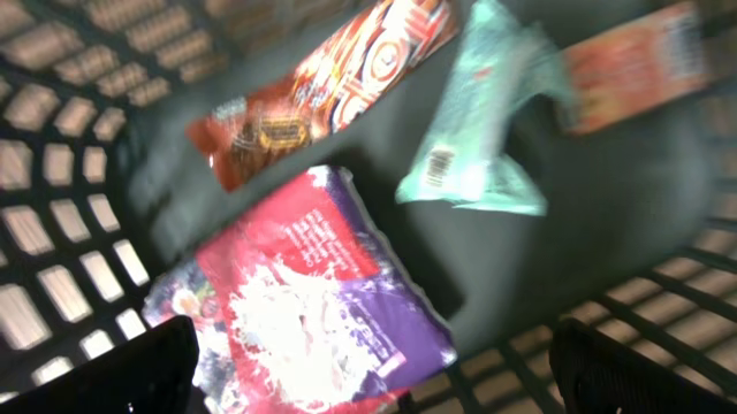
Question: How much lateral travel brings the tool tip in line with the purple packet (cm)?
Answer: For the purple packet: 3.4 centimetres to the left.

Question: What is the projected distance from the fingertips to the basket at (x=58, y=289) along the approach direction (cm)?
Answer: 6.5 centimetres along the approach axis.

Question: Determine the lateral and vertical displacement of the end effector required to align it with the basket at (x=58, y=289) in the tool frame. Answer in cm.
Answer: Move 14.3 centimetres to the left and 3.6 centimetres down.

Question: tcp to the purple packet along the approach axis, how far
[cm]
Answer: Approximately 8.0 centimetres.

